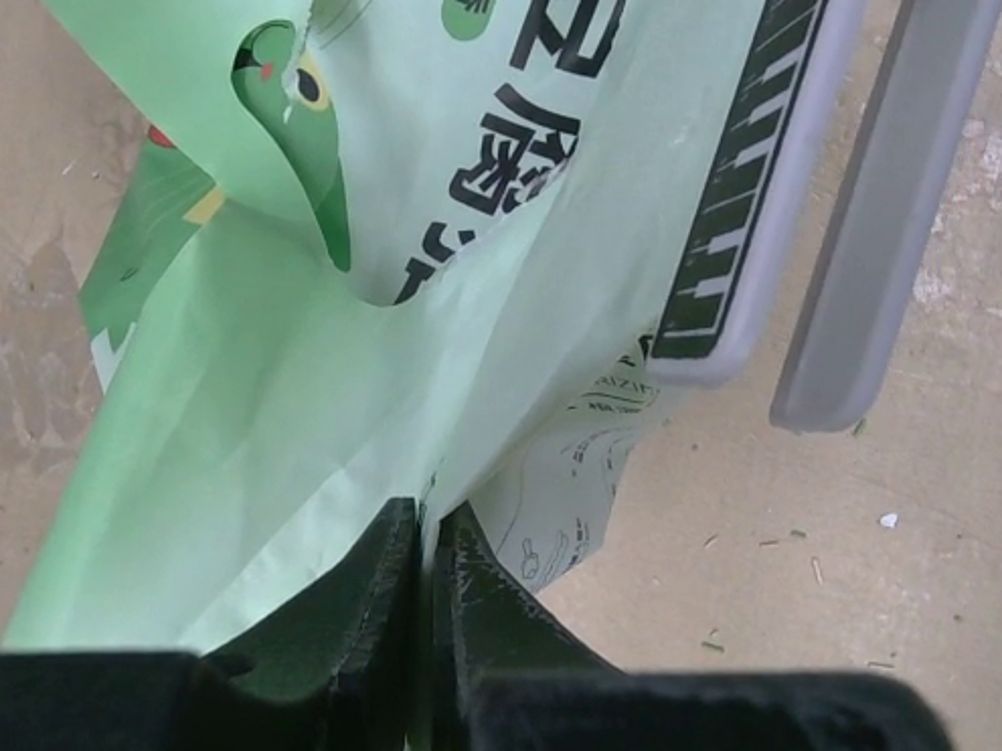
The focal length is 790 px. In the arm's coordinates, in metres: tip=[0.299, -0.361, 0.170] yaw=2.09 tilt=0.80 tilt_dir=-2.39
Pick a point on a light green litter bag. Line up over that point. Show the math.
Light green litter bag: pixel (278, 401)
Going straight down, the gripper lands at: (539, 426)
Offset right in the picture ≈ -0.041 m
Offset up in the picture ≈ 0.019 m
Picture right, in the arm's axes = (cos(yaw), sin(yaw)) = (cos(2.09), sin(2.09)) = (-0.496, 0.868)
Picture up, in the arm's axes = (-sin(yaw), cos(yaw)) = (-0.868, -0.496)
Move = offset right × picture right + offset up × picture up = -0.041 × (-0.496, 0.868) + 0.019 × (-0.868, -0.496) = (0.004, -0.045) m
Target = tip + move = (0.299, -0.361) + (0.004, -0.045) = (0.303, -0.406) m
Length of the move = √(0.004² + (-0.045)²) = 0.045 m
Lined up already (within 0.02 m)? 0.045 ≥ 0.02, so no
